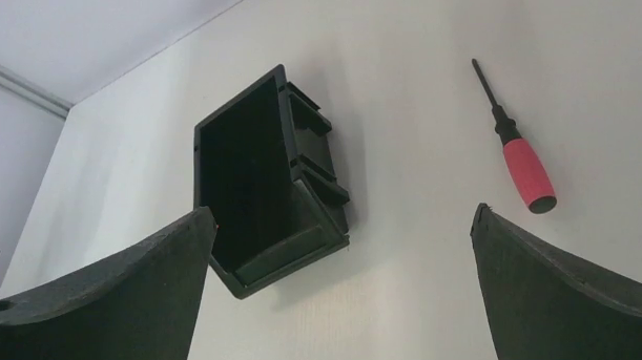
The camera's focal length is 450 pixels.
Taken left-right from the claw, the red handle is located 11.9 cm right.
